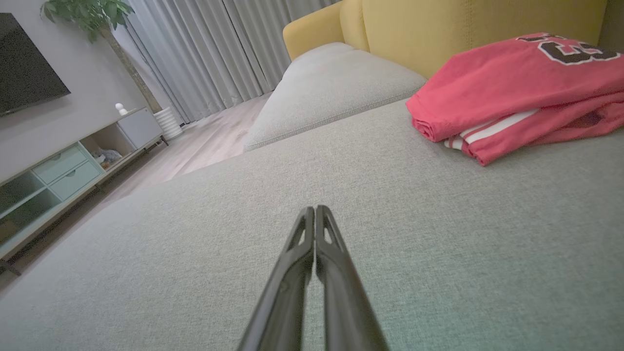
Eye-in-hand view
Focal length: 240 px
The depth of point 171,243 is 28.5 cm.
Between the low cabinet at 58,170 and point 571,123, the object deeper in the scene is the low cabinet at 58,170.
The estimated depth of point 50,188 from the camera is 161.2 cm.
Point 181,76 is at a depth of 345.6 cm.
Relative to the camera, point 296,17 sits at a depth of 310.4 cm.
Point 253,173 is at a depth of 35.5 cm.
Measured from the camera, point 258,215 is 26.7 cm away.
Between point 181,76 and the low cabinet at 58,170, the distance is 235.7 cm.
